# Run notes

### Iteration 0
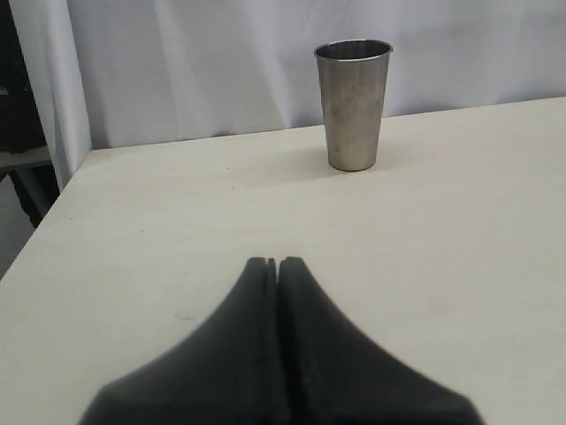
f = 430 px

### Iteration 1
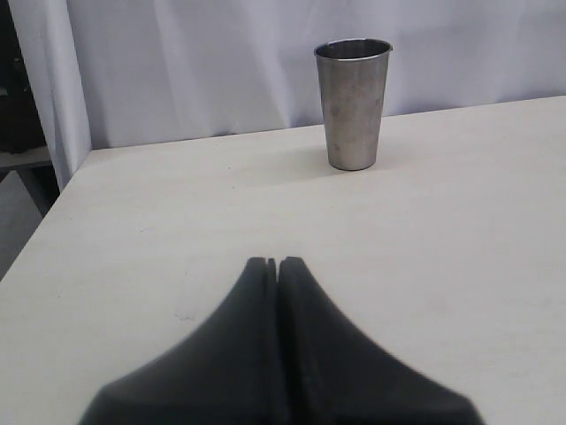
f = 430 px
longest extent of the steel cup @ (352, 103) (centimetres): 16
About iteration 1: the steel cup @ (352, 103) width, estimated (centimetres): 7
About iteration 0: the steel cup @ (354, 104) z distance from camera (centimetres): 49
